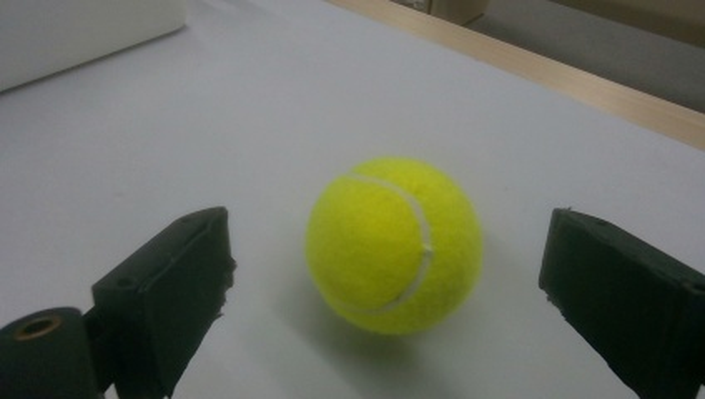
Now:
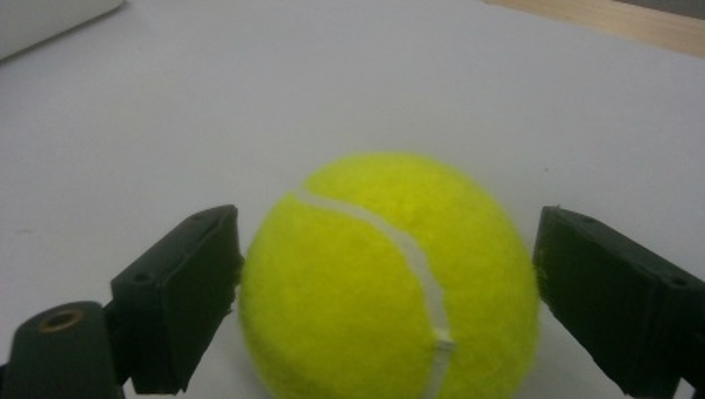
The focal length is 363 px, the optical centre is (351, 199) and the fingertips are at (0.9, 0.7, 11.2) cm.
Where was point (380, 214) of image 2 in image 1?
[399, 186]
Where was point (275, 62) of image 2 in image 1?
[308, 86]
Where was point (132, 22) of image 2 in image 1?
[189, 42]
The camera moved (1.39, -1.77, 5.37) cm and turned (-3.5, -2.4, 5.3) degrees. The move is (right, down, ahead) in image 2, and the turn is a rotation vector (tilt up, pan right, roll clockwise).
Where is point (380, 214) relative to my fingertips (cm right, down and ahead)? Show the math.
Match in image 1: (399, 186)
Lens distortion: small
With the camera's turn undone = (399, 186) rotated by (3.5, 2.4, -5.3) degrees = (412, 158)
Parallax in y = 158 − 214 = -56 px
Pixels from centre = 158 − 199 = -41 px
Depth = (focal length × move down − pixels from centre × move ahead) ÷ parallax = (363 × (-1.77) − (-41) × 5.37) ÷ (-56) = (-642.51 − (-220.17)) ÷ (-56) = -422.34 ÷ (-56) = 7.5 cm
Right of the camera = (x − centre x) × depth ÷ focal length = (380 − 351) × 7.5 ÷ 363 = 0.6 cm
Down from the camera = (y − centre y) × depth ÷ focal length = (214 − 199) × 7.5 ÷ 363 = 0.3 cm
From the fingertips = (right, down, depth) − fingertips = (0.6, 0.3, 7.5) − (0.9, 0.7, 11.2) = (-0.3, -0.4, -3.7) cm
Between the fingers? maybe
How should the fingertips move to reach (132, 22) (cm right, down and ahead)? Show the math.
Match in image 1: (189, 42)
Lens distortion: small
With the camera's turn undone = (189, 42) rotated by (3.5, 2.4, -5.3) degrees = (188, 33)
Parallax in x = 188 − 132 = 56 px
Pixels from centre = 188 − 351 = -163 px
Depth = (focal length × move right − pixels from centre × move ahead) ÷ parallax = (363 × 1.39 − (-163) × 5.37) ÷ 56 = (504.57 − (-875.31)) ÷ 56 = 1379.88 ÷ 56 = 24.6 cm
Right of the camera ≈ -15.1 cm
Down from the camera ≈ -12.1 cm
From the fingertips = (right, down, depth) − fingertips = (-15.1, -12.1, 24.6) − (0.9, 0.7, 11.2) = (-16.0, -12.8, 13.4) cm
Between the fingers? no
